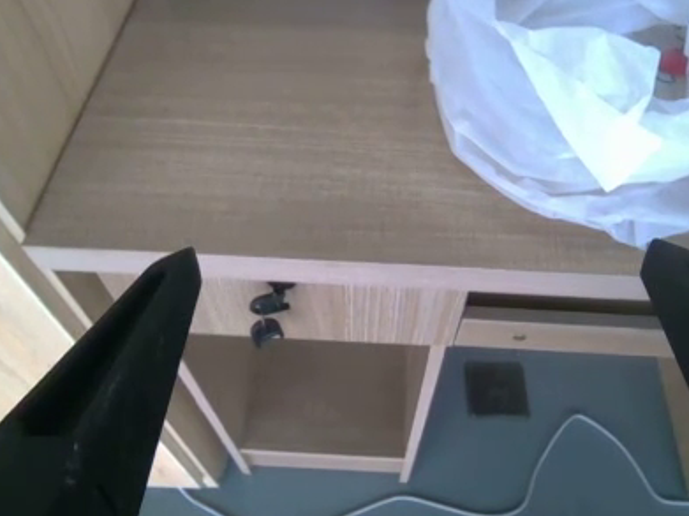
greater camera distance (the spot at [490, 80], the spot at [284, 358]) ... the spot at [284, 358]
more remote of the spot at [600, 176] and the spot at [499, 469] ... the spot at [499, 469]
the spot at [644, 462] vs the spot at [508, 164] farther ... the spot at [644, 462]
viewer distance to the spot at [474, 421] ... 40.6 inches
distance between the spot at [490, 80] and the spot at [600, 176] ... 3.7 inches
